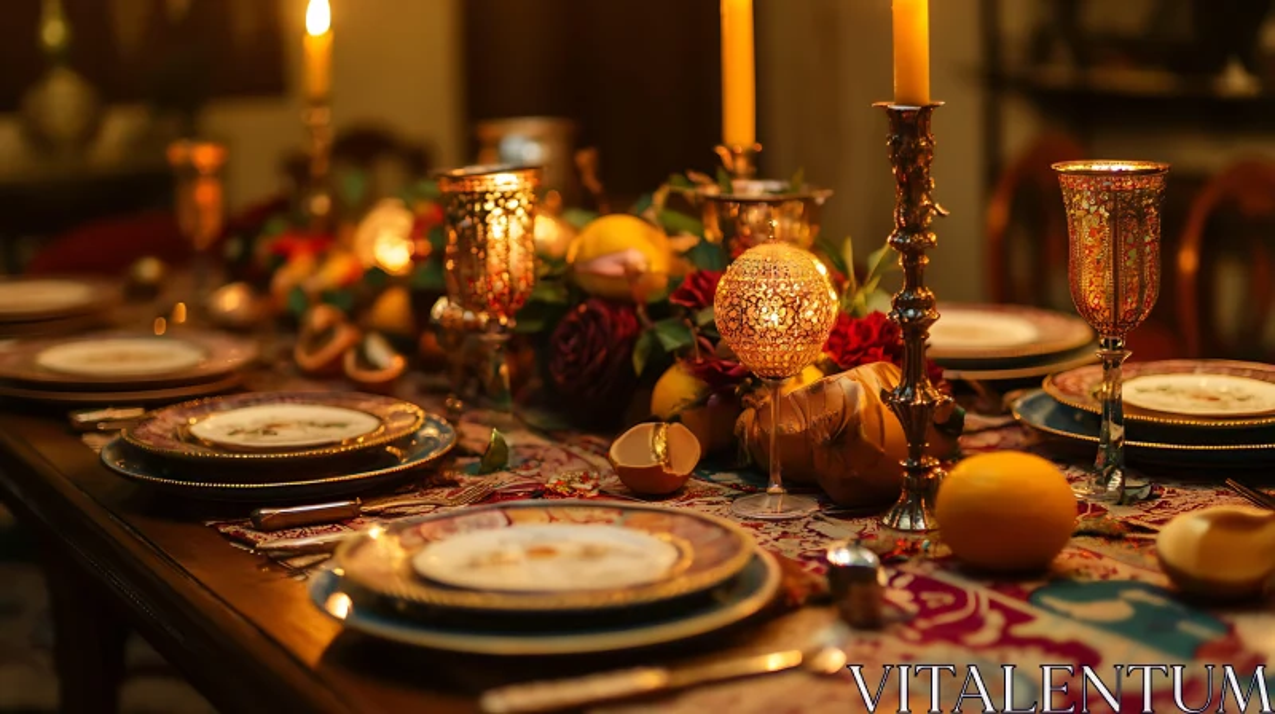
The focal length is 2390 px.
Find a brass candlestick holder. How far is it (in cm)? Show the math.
Pixel: (914, 309)
Edge pixels: (910, 109), (917, 529)
Apparent span = sqrt((917 - 910)**2 + (529 - 109)**2) = 420 px
True span ~ 29.1 cm
Distance = focal length * true span / apparent span = 2390 * 29.1 / 420 = 165.6 cm
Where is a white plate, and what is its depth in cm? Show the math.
Pixel: (549, 558)
Edge pixels: (411, 561), (679, 555)
Apparent span = sqrt((679 - 411)**2 + (561 - 555)**2) = 268 px
True span ~ 16.5 cm
Distance = focal length * true span / apparent span = 2390 * 16.5 / 268 = 147.1 cm
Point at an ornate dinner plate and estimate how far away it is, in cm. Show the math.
Pixel: (555, 635)
Edge pixels: (316, 606), (772, 600)
Apparent span = sqrt((772 - 316)**2 + (606 - 600)**2) = 456 px
True span ~ 26.8 cm
Distance = focal length * true span / apparent span = 2390 * 26.8 / 456 = 140.5 cm
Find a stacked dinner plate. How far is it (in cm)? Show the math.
Pixel: (547, 577)
Edge pixels: (311, 587), (776, 571)
Apparent span = sqrt((776 - 311)**2 + (587 - 571)**2) = 465 px
True span ~ 28.2 cm
Distance = focal length * true span / apparent span = 2390 * 28.2 / 465 = 144.9 cm
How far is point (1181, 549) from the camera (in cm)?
149.3
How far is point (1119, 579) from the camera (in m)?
1.542
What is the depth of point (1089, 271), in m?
1.678
